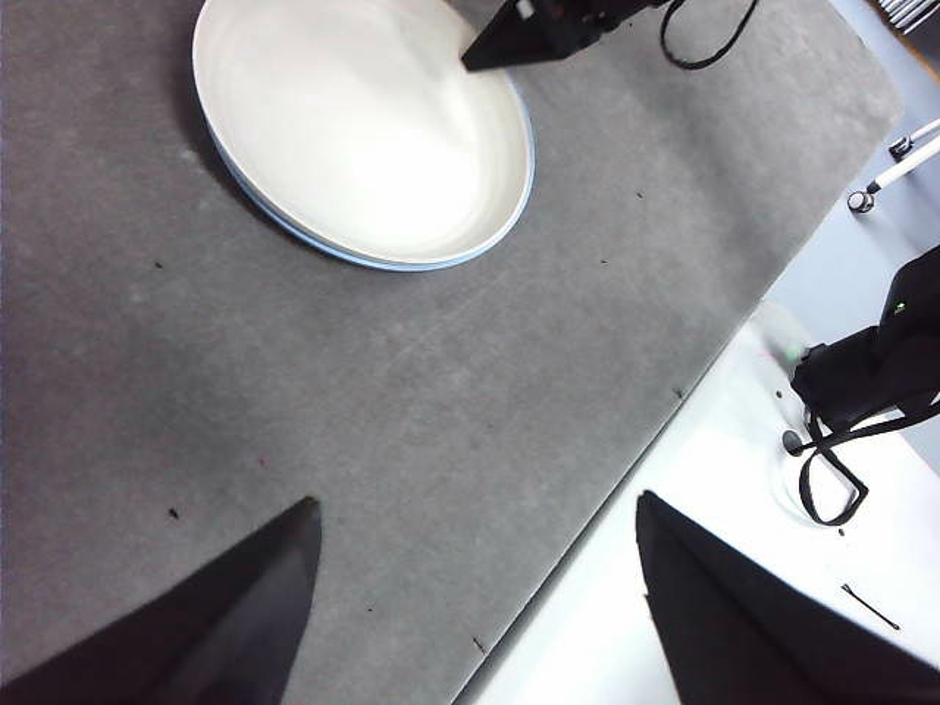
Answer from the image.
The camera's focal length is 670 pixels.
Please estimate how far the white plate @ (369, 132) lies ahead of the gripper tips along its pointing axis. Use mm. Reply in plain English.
The white plate @ (369, 132) lies ahead of the gripper tips, along the gripper axis, by 336 mm.
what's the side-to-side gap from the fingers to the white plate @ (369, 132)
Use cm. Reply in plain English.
Relative to the jaws, the side-to-side position of the white plate @ (369, 132) is 7 cm to the left.
